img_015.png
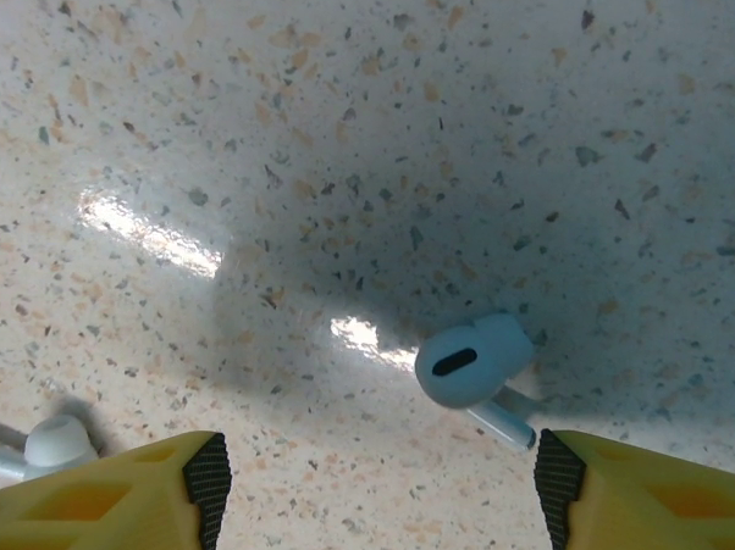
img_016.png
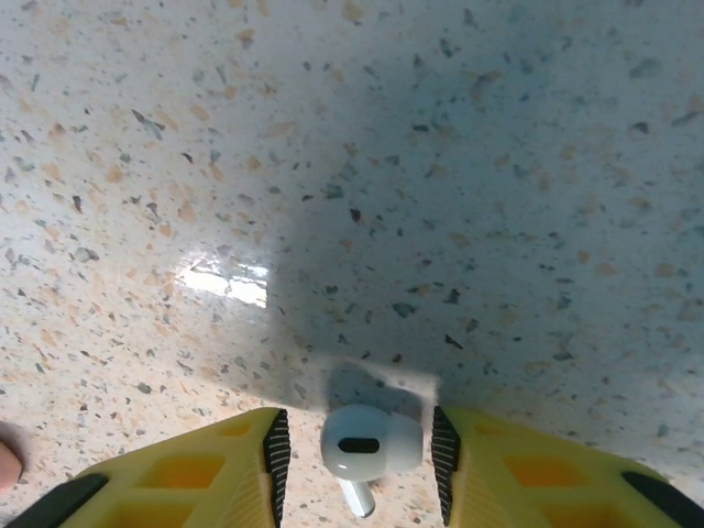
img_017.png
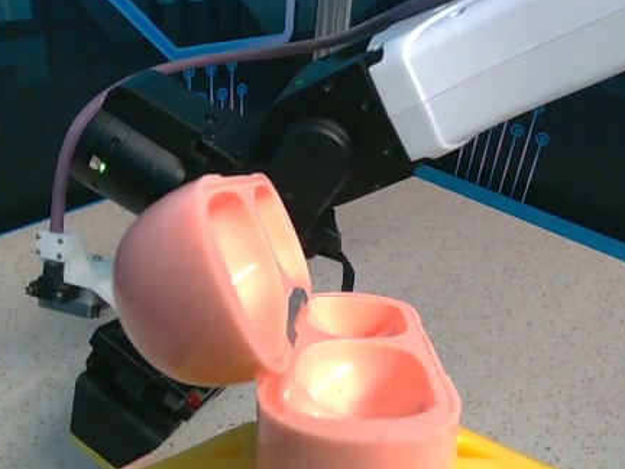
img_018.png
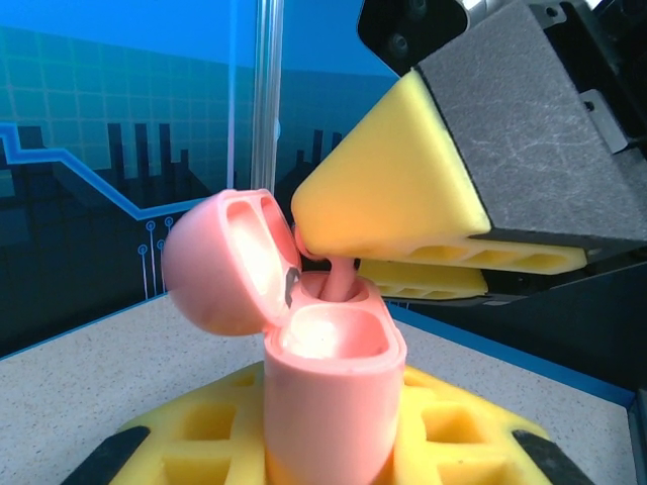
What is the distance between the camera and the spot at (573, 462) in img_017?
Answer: Approx. 40.3 cm
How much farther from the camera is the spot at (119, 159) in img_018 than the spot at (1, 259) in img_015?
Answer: 50.1 cm
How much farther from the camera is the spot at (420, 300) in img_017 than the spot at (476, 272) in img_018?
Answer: 44.2 cm
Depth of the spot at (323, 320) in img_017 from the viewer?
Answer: Approx. 8.6 cm
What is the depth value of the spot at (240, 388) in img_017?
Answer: Approx. 44.6 cm
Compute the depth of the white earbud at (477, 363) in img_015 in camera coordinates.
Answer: Approx. 8.5 cm
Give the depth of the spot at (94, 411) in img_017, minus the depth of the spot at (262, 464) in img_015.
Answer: 19.9 cm
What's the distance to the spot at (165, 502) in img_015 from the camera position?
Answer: Approx. 6.9 cm
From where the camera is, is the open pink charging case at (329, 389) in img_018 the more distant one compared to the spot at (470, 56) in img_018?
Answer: No
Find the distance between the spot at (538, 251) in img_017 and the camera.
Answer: Approx. 66.6 cm
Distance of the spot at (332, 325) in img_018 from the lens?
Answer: Approx. 6.9 cm
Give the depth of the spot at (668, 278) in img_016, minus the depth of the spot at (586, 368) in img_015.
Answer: -2.4 cm
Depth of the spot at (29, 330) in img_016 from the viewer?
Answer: Approx. 10.8 cm
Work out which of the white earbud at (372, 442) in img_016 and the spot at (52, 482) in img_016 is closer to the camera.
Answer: The white earbud at (372, 442) in img_016
